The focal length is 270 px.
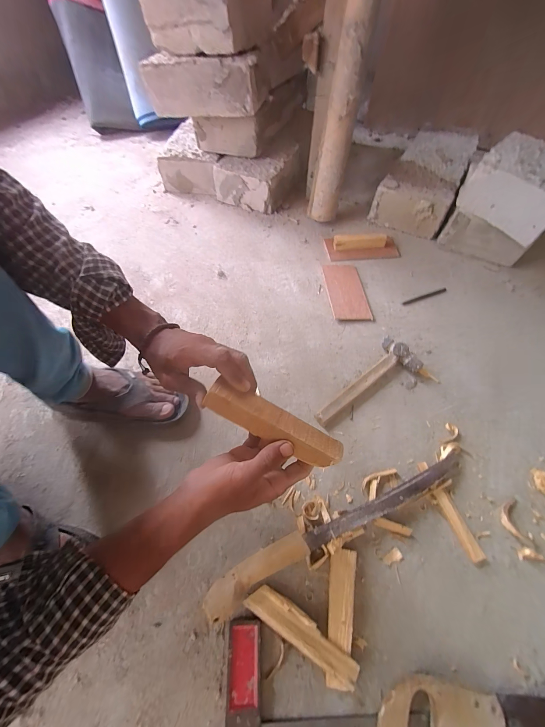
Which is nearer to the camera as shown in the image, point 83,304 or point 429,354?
point 83,304

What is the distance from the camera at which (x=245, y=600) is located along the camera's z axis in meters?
0.376

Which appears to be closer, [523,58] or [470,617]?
[470,617]

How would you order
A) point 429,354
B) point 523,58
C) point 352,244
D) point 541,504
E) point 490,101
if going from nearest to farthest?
point 541,504, point 429,354, point 352,244, point 523,58, point 490,101

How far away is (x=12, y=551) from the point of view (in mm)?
367

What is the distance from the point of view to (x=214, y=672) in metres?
0.342

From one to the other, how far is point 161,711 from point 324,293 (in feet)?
2.477

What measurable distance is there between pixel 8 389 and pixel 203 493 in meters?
0.545

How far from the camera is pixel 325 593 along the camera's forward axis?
0.387 metres

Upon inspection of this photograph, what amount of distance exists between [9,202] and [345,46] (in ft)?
2.659

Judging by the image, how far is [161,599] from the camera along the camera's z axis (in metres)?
0.381

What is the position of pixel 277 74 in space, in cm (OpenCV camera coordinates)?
(1.5, -87.9, 83.1)

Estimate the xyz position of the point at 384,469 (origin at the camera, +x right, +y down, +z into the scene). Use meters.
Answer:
(0.194, 0.183, 0.472)

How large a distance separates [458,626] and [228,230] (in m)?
0.979

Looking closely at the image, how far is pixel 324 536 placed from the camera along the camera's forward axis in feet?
1.305

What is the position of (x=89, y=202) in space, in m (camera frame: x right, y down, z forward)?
(-0.609, -0.533, 0.907)

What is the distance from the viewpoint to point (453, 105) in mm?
1258

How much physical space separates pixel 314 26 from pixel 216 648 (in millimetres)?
1304

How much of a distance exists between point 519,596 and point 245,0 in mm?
1273

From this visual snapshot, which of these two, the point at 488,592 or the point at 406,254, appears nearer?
the point at 488,592

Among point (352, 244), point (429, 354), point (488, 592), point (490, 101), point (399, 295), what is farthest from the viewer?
point (490, 101)

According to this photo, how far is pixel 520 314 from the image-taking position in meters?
0.691

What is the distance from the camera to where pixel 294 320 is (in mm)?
651
